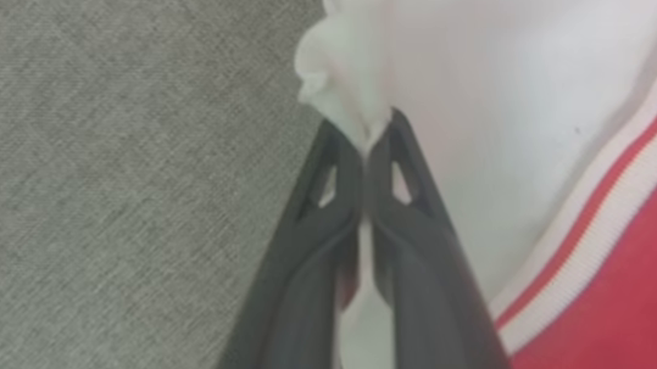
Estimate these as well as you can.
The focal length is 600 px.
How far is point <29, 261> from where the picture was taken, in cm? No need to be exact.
Around 17 centimetres.
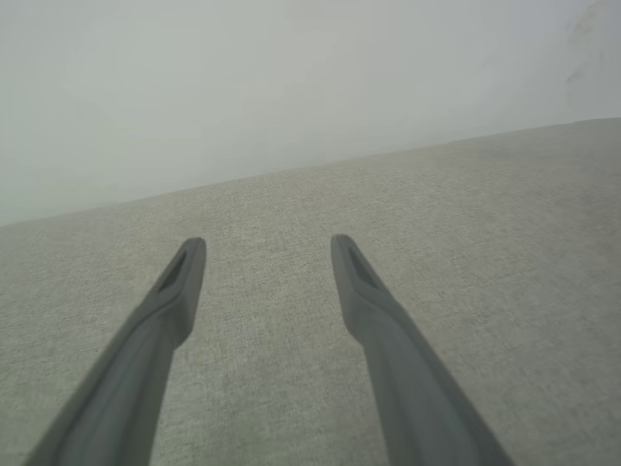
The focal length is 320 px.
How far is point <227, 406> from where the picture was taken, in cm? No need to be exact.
Around 15 centimetres.
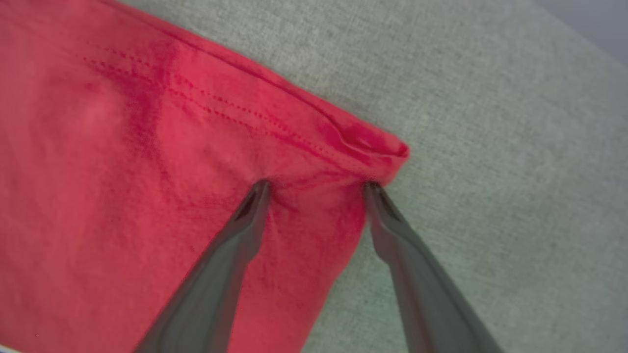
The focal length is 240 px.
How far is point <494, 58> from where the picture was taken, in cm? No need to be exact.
Around 10 centimetres.
